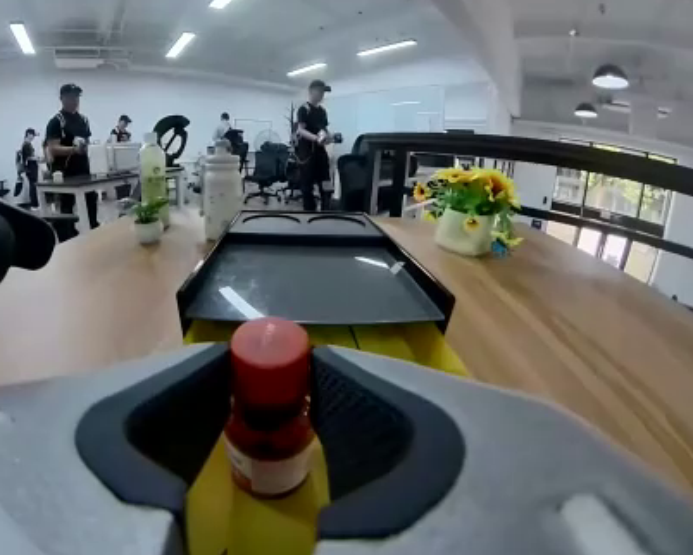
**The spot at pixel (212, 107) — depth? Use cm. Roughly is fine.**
Along the camera's viewing axis, the spot at pixel (212, 107) is 433 centimeters out.

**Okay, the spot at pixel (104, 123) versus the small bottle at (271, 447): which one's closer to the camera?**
Of the spot at pixel (104, 123) and the small bottle at (271, 447), the one in front from the camera's view is the small bottle at (271, 447).

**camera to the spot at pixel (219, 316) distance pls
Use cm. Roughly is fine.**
The distance from the camera to the spot at pixel (219, 316) is 17 centimeters.

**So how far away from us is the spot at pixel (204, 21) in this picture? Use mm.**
The spot at pixel (204, 21) has a depth from the camera of 2752 millimeters.

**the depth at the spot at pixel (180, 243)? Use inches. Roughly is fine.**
Measured from the camera, the spot at pixel (180, 243) is 17 inches away.

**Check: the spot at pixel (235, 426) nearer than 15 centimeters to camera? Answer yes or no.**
yes

